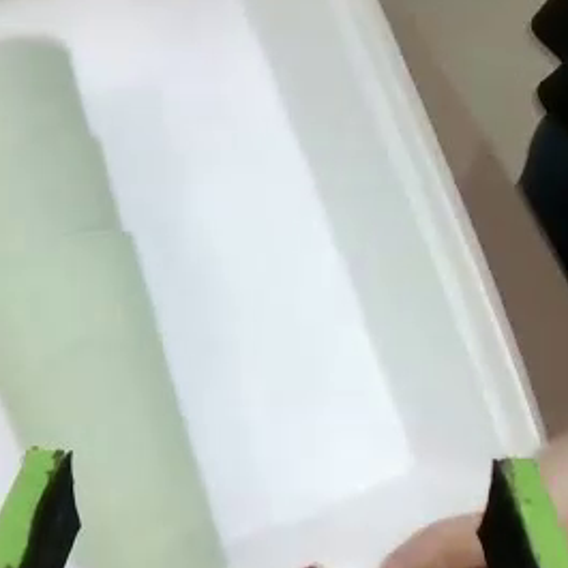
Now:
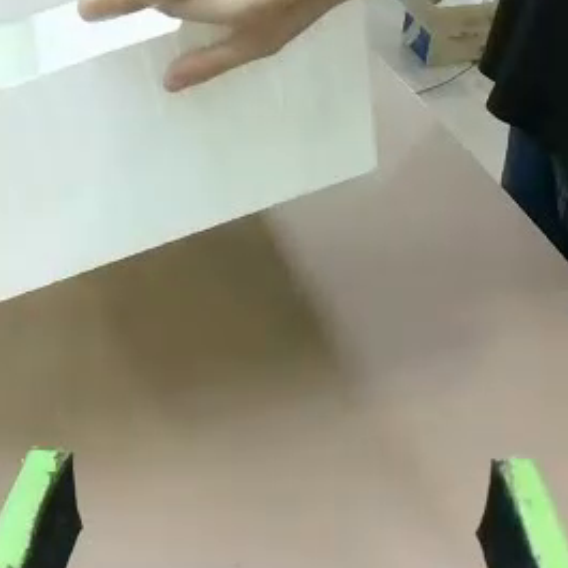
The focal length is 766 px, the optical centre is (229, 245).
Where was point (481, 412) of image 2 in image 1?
hidden
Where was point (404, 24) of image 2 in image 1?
out of view
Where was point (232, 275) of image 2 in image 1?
hidden
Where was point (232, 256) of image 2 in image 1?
hidden
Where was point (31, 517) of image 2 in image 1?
on the gripper
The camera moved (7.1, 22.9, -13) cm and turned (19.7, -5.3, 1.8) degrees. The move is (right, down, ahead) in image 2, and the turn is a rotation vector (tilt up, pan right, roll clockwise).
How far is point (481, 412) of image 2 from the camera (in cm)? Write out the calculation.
Same point in image 1: hidden, so can't triangulate
Estimated depth ≈ 47.1 cm
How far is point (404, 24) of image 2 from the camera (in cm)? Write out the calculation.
Same point in image 1: out of view, so can't triangulate
Estimated depth ≈ 266.3 cm
